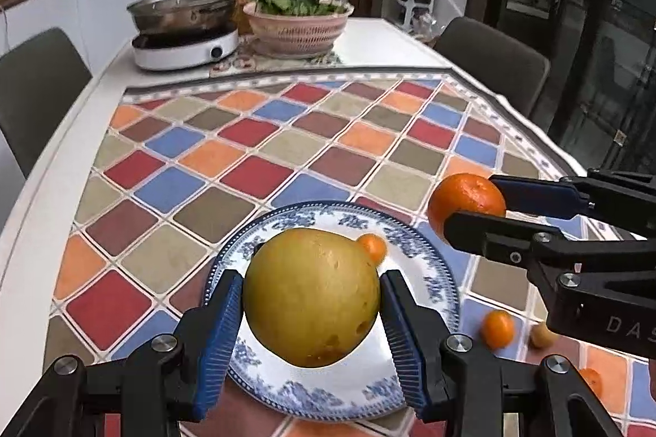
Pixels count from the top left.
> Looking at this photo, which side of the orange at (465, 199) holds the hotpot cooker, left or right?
left
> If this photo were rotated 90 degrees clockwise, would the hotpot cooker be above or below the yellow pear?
above
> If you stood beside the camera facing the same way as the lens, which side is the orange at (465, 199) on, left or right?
right
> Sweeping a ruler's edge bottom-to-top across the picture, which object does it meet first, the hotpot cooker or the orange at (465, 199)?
the orange
